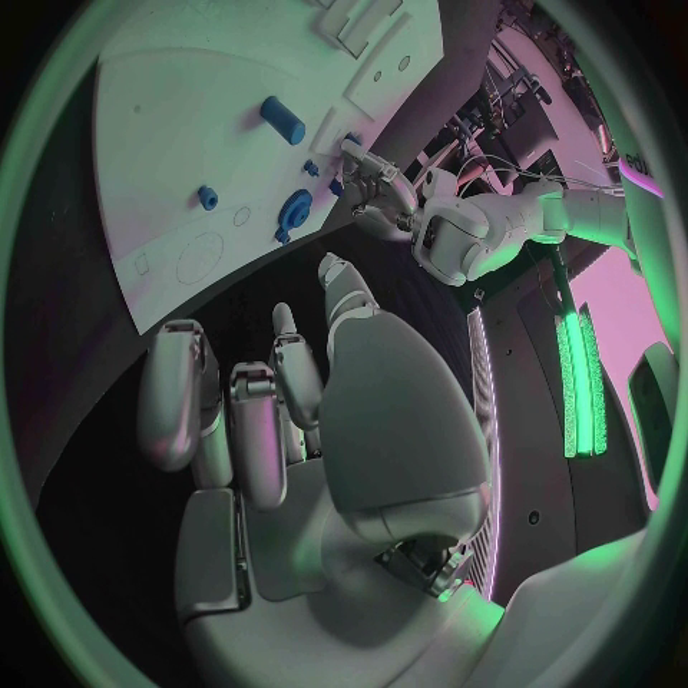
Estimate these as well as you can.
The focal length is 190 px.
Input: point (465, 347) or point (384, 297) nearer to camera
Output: point (384, 297)
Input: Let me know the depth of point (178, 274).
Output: 16.1 cm
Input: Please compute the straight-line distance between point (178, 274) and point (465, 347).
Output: 243.2 cm
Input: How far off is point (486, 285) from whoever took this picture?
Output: 220.6 cm
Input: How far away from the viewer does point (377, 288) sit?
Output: 113.6 cm
